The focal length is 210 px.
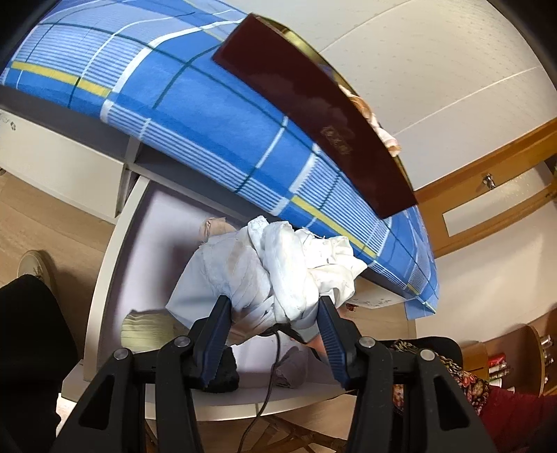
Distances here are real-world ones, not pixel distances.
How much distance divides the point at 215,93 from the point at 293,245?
124 millimetres

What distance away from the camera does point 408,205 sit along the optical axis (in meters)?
0.213

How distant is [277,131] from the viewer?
0.155 meters

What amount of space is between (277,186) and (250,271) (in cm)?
9.5

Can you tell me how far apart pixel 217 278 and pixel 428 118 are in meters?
0.825

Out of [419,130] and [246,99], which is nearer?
[246,99]

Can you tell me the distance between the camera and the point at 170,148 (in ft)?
0.422

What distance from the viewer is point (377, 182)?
0.648 feet

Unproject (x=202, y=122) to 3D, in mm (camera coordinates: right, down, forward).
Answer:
(-51, -85, 128)

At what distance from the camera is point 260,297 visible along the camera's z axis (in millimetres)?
98

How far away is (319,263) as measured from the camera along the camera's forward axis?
119mm

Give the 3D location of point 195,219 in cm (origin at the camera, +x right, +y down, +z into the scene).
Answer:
(-14.2, -4.2, 36.5)

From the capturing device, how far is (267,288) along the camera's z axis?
10.0 cm

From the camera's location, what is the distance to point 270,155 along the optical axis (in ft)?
0.525

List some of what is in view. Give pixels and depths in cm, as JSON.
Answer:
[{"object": "crumpled white cloth", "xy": [279, 265], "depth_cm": 9.9}, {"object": "drawer", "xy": [104, 265], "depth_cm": 18.9}]

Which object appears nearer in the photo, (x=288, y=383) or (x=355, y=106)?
(x=355, y=106)

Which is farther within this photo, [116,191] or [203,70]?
[116,191]

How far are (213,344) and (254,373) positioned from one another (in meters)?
0.316
